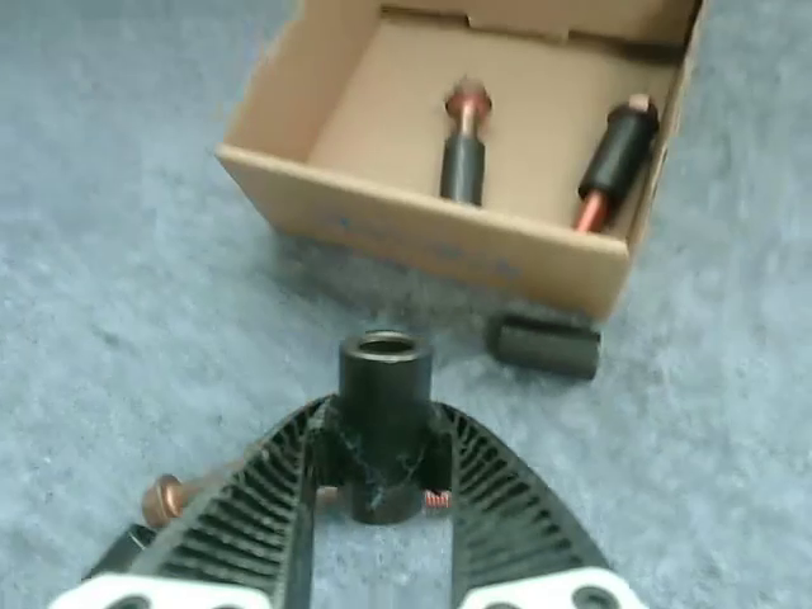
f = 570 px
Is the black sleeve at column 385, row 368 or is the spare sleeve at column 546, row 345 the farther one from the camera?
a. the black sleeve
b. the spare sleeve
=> b
